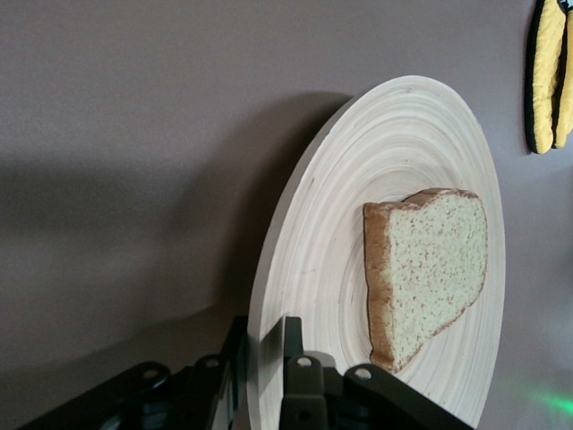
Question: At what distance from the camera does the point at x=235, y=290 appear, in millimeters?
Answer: Estimated at 180 mm.

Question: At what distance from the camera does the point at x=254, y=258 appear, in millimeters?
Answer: Estimated at 188 mm.

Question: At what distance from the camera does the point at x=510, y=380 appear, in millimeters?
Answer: Estimated at 505 mm.

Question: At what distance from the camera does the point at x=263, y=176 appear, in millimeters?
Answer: Estimated at 190 mm.

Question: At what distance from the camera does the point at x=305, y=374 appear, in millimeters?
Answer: Estimated at 112 mm.

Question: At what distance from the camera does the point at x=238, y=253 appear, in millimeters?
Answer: Estimated at 181 mm.

